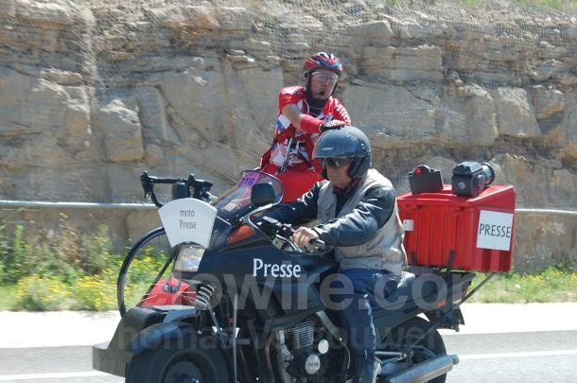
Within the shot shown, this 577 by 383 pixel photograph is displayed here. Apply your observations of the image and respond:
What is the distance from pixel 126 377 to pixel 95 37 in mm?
14387

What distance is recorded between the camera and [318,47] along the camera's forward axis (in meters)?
27.2

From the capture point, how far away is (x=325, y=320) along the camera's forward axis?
11.6 m

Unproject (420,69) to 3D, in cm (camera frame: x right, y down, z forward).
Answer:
(201, -186, 2849)

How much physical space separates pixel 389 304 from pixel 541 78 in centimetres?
1851

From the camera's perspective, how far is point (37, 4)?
24.0 meters

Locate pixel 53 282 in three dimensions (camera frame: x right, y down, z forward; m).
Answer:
(-2.58, 1.00, 20.48)

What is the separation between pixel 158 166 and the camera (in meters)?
24.7

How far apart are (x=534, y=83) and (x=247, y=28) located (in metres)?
6.14

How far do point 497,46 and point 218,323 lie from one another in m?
19.3

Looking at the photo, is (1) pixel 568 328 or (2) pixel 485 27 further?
(2) pixel 485 27

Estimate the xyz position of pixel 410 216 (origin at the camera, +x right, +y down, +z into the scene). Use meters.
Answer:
(0.88, 0.18, 13.61)

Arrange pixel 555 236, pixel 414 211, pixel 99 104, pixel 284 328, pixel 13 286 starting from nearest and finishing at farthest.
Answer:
pixel 284 328
pixel 414 211
pixel 13 286
pixel 99 104
pixel 555 236

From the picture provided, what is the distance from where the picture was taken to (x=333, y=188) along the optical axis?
12.5 meters

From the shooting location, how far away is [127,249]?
24.2 meters

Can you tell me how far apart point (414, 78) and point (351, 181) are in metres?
16.3

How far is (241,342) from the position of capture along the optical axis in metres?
11.2

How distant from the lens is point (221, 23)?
85.2 feet

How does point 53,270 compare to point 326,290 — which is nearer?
point 326,290

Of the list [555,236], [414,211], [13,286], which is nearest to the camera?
[414,211]

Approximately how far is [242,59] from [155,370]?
15.7 meters

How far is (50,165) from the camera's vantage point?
23.5m
